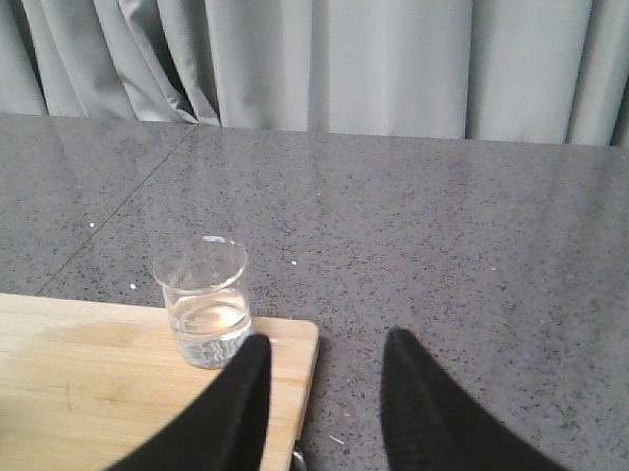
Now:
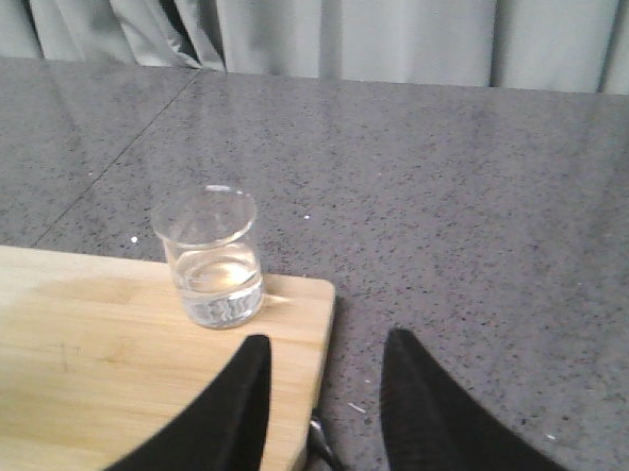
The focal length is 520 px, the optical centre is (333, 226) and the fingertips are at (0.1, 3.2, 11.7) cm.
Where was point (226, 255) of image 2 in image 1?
[219, 300]
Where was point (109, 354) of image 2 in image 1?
[109, 394]
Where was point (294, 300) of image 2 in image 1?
[280, 340]
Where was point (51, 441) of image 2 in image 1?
out of view
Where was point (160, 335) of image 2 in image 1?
[157, 375]
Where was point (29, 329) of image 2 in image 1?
[35, 371]
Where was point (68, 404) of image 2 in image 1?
[71, 440]
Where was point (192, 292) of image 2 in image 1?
[187, 335]
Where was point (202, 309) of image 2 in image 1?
[196, 350]
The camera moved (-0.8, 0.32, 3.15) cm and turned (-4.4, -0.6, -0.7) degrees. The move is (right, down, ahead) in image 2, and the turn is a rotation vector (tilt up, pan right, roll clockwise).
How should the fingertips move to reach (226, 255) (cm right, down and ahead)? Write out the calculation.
Same point in image 1: (219, 300)
Lens distortion: small
Without the rotation = (219, 300) rotated by (4.4, 0.6, 0.7) degrees = (225, 258)
Parallax in y = 258 - 255 = 3 px, too small to triangulate
Depth by eye ≈ 24.2 cm
Right of the camera = (x - centre x) × depth / focal length = (226 - 333) × 24.2 / 520 = -5.0 cm
Down from the camera = (y - centre y) × depth / focal length = (255 - 226) × 24.2 / 520 = 1.3 cm
From the fingertips = (right, down, depth) - fingertips = (-5.0, 1.3, 24.2) - (0.1, 3.2, 11.7) = (-5.1, -1.9, 12.5) cm
Between the fingers? no
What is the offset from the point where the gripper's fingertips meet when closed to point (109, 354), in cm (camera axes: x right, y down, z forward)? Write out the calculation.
Same point in image 1: (109, 394)
Lens distortion: small
Without the rotation = (109, 394) rotated by (4.4, 0.6, 0.7) degrees = (118, 348)
Parallax in x = 118 - 109 = 9 px, too small to triangulate
Depth by eye ≈ 25.8 cm
Right of the camera = (x - centre x) × depth / focal length = (109 - 333) × 25.8 / 520 = -11.1 cm
Down from the camera = (y - centre y) × depth / focal length = (354 - 226) × 25.8 / 520 = 6.4 cm
From the fingertips = (right, down, depth) - fingertips = (-11.1, 6.4, 25.8) - (0.1, 3.2, 11.7) = (-11.2, 3.2, 14.1) cm
Between the fingers? no
